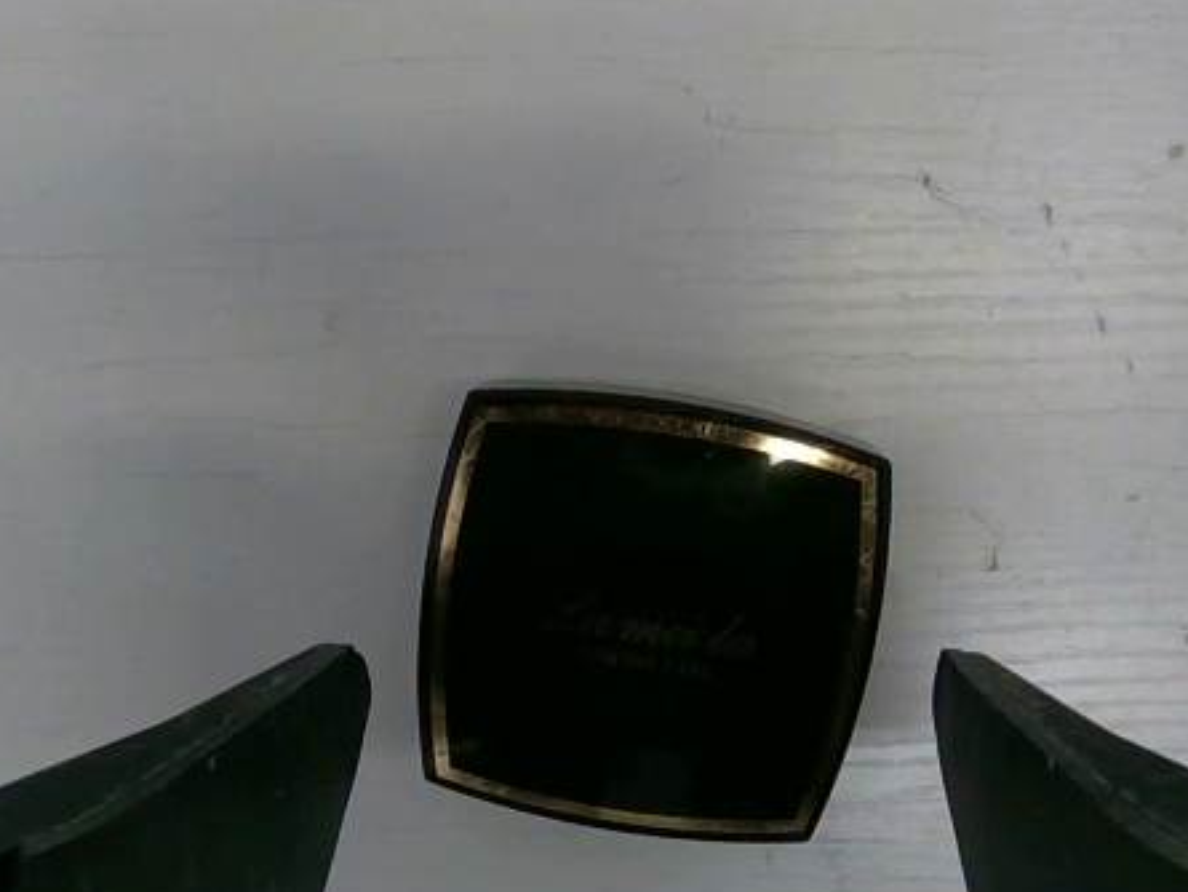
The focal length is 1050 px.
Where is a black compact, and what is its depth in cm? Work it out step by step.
Location: (650, 572)
Edge pixels: (425, 580), (874, 649)
Size in the image = √((874 − 425)² + (649 − 580)²) = 454 px
Physical size ≈ 6.7 cm
Depth = focal length × physical size / size in the image = 1050 × 6.7 / 454 = 15.5 cm
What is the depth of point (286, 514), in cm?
16.9
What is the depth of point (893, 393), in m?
0.163
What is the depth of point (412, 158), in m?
0.156
